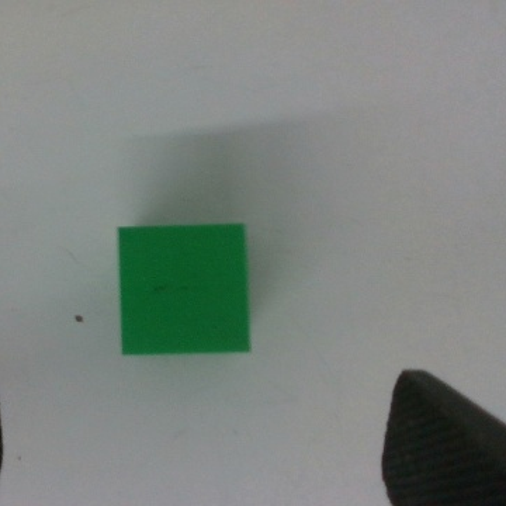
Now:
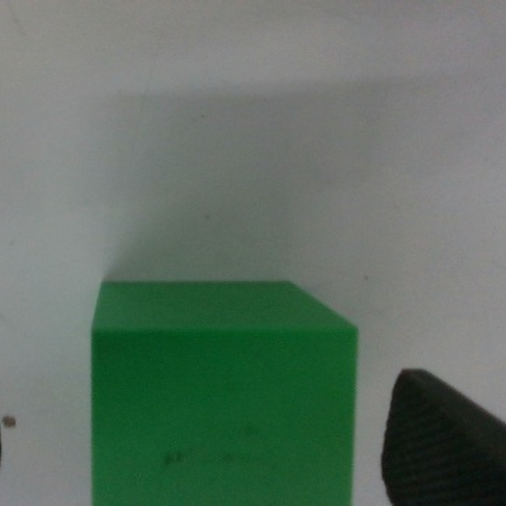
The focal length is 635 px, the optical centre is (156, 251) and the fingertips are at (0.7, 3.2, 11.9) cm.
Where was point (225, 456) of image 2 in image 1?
[182, 286]
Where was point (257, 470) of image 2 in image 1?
[201, 296]
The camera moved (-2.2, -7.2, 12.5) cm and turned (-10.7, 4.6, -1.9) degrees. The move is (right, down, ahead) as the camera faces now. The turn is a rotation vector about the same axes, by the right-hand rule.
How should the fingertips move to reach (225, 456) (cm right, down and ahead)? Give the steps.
Same point in image 1: (182, 286)
Lens distortion: small
Without the rotation = (182, 286) rotated by (10.7, -4.6, 1.9) degrees = (132, 167)
Shift in y = 167 - 456 = -289 px
Pixels from centre = 167 - 251 = -84 px
Depth = (focal length * move down - pixels from centre * move ahead) / shift = (635 * (-7.2) - (-84) * 12.5) / (-289) = (-4572 - (-1050)) / (-289) = -3522 / (-289) = 12.2 cm
Right of the camera = (x - centre x) * depth / focal length = (225 - 156) * 12.2 / 635 = 1.3 cm
Down from the camera = (y - centre y) * depth / focal length = (456 - 251) * 12.2 / 635 = 3.9 cm
From the fingertips = (right, down, depth) - fingertips = (1.3, 3.9, 12.2) - (0.7, 3.2, 11.9) = (0.6, 0.7, 0.3) cm
Between the fingers? yes
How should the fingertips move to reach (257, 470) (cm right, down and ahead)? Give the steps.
Same point in image 1: (201, 296)
Lens distortion: small
Without the rotation = (201, 296) rotated by (10.7, -4.6, 1.9) degrees = (150, 178)
Shift in y = 178 - 470 = -292 px
Pixels from centre = 178 - 251 = -73 px
Depth = (focal length * move down - pixels from centre * move ahead) / shift = (635 * (-7.2) - (-73) * 12.5) / (-292) = (-4572 - (-912.5)) / (-292) = -3659.5 / (-292) = 12.5 cm
Right of the camera = (x - centre x) * depth / focal length = (257 - 156) * 12.5 / 635 = 2.0 cm
Down from the camera = (y - centre y) * depth / focal length = (470 - 251) * 12.5 / 635 = 4.3 cm
From the fingertips = (right, down, depth) - fingertips = (2.0, 4.3, 12.5) - (0.7, 3.2, 11.9) = (1.3, 1.1, 0.6) cm
Between the fingers? maybe
